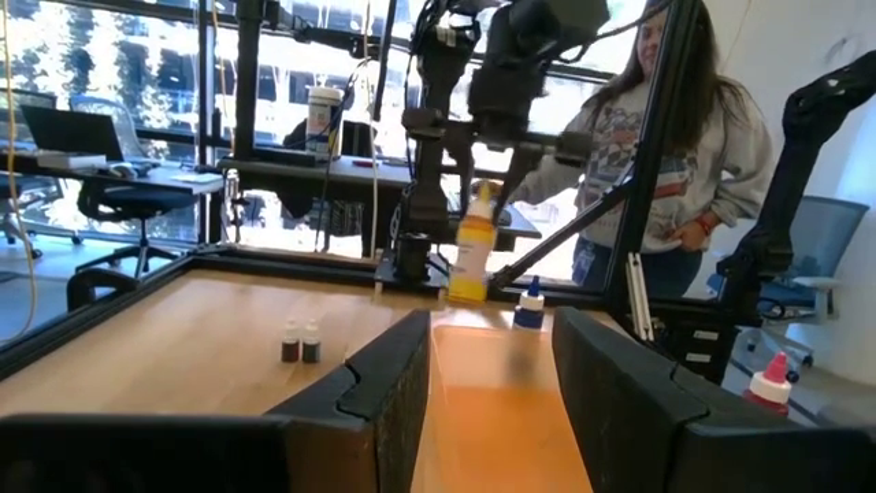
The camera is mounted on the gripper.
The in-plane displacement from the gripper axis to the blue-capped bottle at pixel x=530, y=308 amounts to 9.2 cm to the right and 18.6 cm down.
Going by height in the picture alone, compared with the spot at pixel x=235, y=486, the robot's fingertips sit higher.
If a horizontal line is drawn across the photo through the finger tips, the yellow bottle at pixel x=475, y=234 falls above it.
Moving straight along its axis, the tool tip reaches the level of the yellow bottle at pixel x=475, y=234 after 32.1 cm.
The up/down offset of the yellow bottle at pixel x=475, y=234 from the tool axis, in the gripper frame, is 7.8 cm down.
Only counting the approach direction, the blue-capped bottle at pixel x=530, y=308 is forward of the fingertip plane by 37.2 cm.
